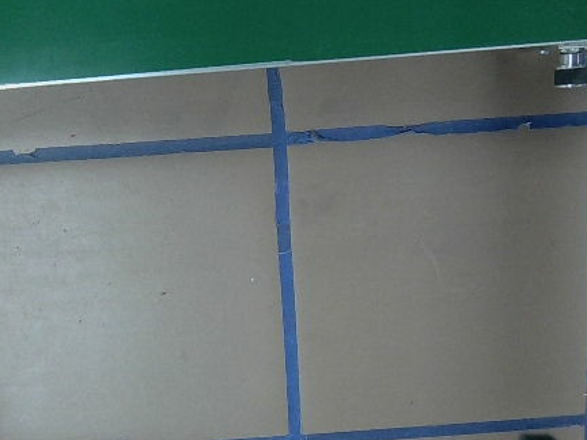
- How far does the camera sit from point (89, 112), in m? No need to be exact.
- 0.44 m
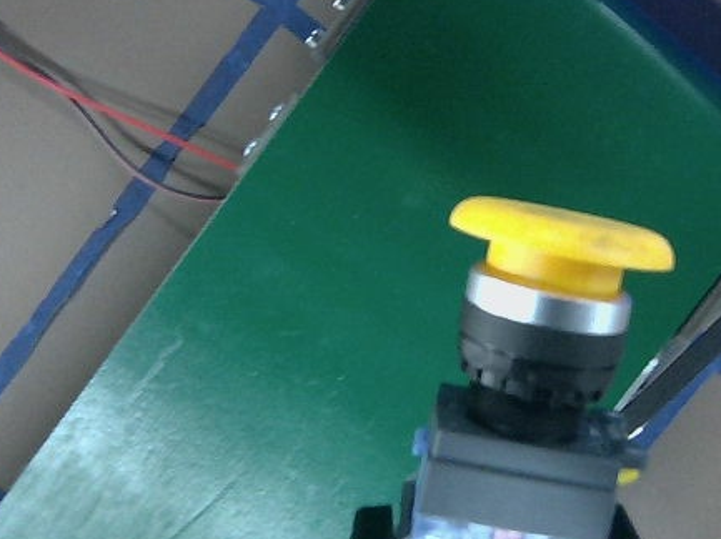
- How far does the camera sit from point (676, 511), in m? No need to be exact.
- 0.34 m
